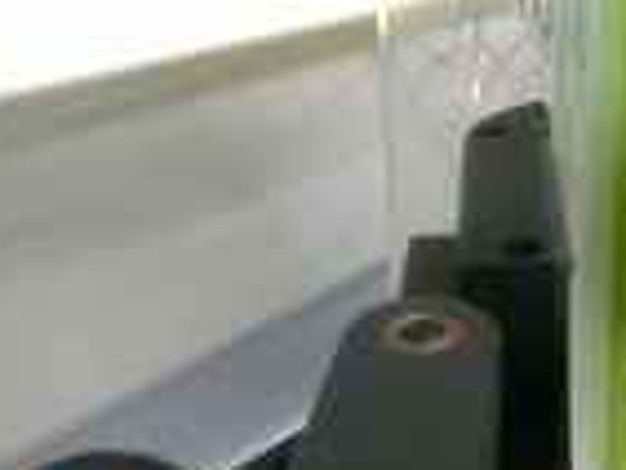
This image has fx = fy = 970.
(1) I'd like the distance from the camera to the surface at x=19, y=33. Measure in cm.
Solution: 40.5
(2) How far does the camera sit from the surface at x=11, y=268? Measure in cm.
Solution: 35.3
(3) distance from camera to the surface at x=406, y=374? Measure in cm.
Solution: 7.0
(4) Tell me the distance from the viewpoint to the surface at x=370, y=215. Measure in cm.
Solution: 43.8
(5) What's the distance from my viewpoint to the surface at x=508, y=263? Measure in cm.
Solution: 8.0
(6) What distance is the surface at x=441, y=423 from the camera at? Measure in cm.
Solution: 6.5
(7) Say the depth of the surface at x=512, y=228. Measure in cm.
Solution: 8.6
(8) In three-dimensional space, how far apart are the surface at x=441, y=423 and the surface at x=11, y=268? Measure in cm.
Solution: 30.7
